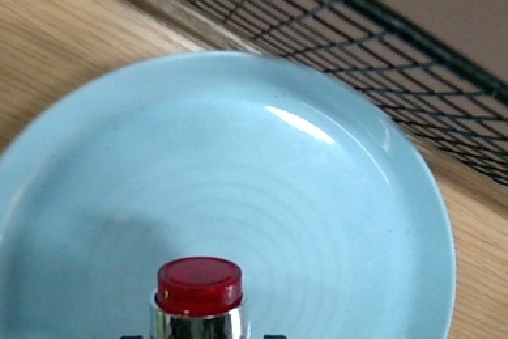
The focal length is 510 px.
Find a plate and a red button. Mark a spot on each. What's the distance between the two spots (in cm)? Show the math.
Plate: pixel (250, 160), depth ≈ 19.1 cm
Red button: pixel (197, 285), depth ≈ 12.9 cm
Difference across the image ≈ 3.7 cm
Depth difference = 19.1 - 12.9 = 6.2 cm
Distance = √(difference across the image² + depth difference²) = √(3.7² + 6.2²) = 7.2 cm
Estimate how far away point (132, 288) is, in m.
0.195
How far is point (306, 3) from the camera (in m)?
0.133
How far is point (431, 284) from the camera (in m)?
0.203
